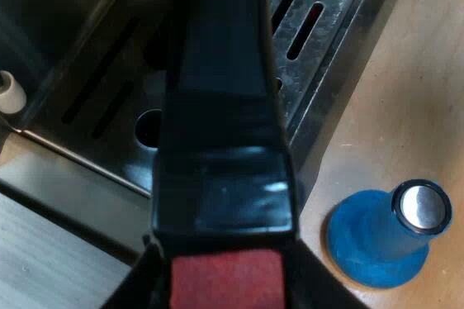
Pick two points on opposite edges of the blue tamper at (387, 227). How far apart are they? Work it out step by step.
True size ≈ 4.8 cm
Edge pixels: (379, 191), (400, 285)
Size in pixels = √((400 − 379)² + (285 − 191)²) = 96 px
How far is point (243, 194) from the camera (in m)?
0.087
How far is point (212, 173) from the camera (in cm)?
8.8
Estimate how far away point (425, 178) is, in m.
0.278
